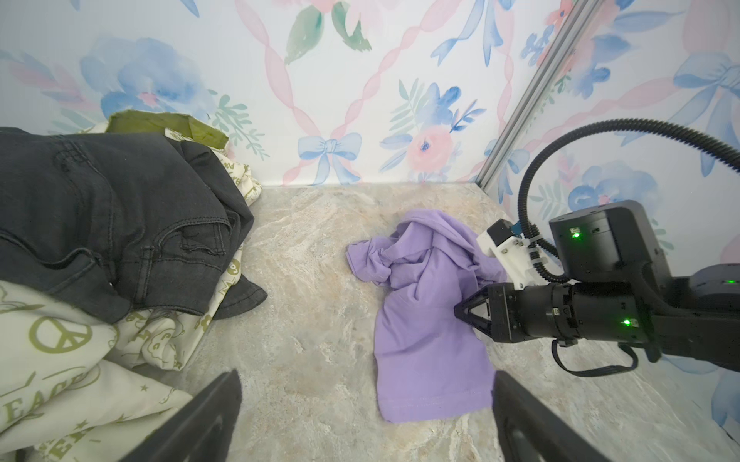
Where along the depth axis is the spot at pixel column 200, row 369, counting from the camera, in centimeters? ~29.2 cm.
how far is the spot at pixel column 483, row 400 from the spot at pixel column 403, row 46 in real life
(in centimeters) ~56.1 cm.
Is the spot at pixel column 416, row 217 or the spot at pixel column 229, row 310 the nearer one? The spot at pixel column 229, row 310.
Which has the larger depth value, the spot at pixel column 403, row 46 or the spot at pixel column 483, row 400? The spot at pixel column 403, row 46.
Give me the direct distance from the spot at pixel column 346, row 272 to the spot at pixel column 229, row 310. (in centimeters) ~18.1 cm.
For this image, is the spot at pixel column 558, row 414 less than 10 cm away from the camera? No.
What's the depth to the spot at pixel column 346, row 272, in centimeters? ~43.6 cm.
